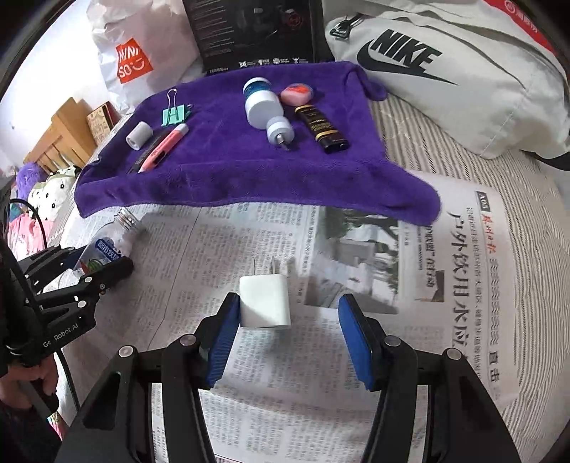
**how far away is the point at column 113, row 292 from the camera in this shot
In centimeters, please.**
About 14.8cm.

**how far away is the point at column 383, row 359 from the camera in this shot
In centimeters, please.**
About 6.7cm.

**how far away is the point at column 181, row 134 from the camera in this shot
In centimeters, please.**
About 21.7cm.

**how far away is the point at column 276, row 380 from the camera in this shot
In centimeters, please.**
About 11.1cm.

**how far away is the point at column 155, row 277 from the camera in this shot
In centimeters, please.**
About 15.2cm.

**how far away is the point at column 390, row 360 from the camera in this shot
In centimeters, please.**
About 6.5cm.

